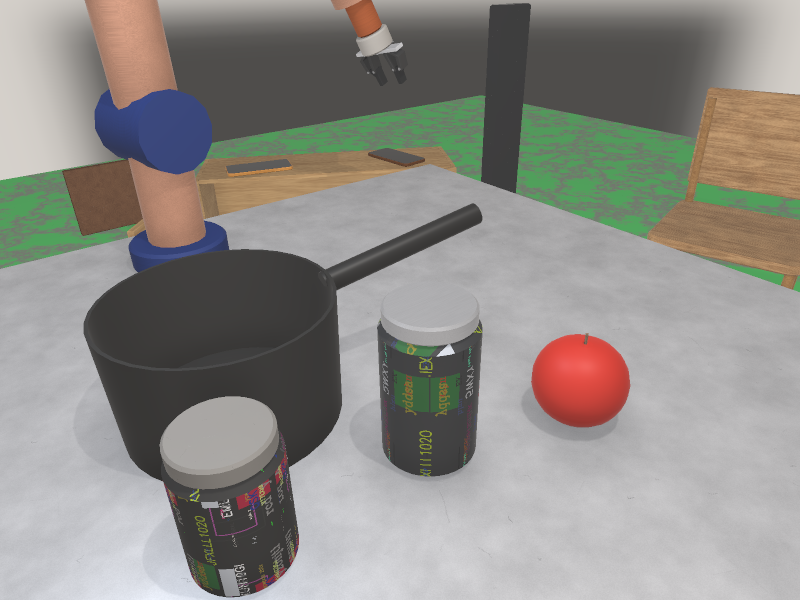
1. I need to know which is nearer the camera, point (129, 199) or point (152, 229).
point (152, 229)
2. Please report the distance between the lens and the pot at (234, 326). (in cm) Just the number.
61.1
3. Which is closer to the camera if you compare the jar at (230, 494) and point (542, 124)?
jar at (230, 494)
4. how far apart the jar at (230, 494) and the pot at (234, 326)
(in cm) Just the number.
29.8
5. Please report the distance between the lens and point (797, 523). (in cm) Just the number.
42.3
6. Going by depth from the camera, is point (386, 135) the nearer one relative to point (150, 96)?
no
7. please estimate depth for point (191, 274)
(in cm) Just the number.
57.1
